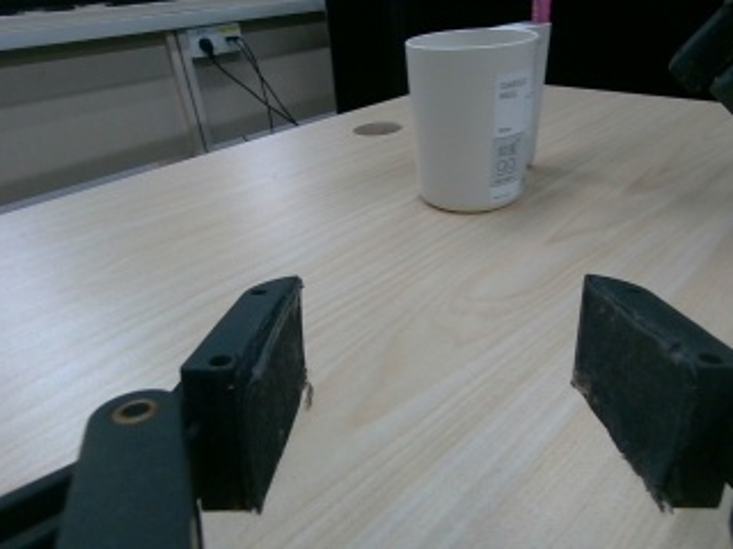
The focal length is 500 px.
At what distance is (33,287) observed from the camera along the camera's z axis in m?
0.28

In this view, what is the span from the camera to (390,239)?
11.28 inches

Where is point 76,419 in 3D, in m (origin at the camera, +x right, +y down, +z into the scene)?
(-0.105, 0.053, 0.188)

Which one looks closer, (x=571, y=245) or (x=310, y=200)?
(x=571, y=245)

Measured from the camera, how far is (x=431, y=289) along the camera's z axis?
0.779ft

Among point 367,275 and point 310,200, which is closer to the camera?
point 367,275

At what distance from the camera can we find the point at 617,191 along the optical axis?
1.032 feet

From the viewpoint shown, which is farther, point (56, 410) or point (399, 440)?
point (56, 410)

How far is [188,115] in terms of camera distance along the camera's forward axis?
1549 mm

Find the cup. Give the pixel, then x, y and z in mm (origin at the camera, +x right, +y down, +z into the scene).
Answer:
[473,113], at (59, -89, 269)

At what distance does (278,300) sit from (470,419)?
0.334 feet

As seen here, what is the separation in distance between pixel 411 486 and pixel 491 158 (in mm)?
197

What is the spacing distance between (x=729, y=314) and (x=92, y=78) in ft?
5.04

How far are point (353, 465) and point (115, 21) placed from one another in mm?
1479

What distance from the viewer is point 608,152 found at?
14.81 inches

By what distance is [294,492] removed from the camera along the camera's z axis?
0.15 metres

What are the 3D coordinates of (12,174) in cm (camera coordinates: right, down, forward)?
(-88.2, -25.0, 130.6)

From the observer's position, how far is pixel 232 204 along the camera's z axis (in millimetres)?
354
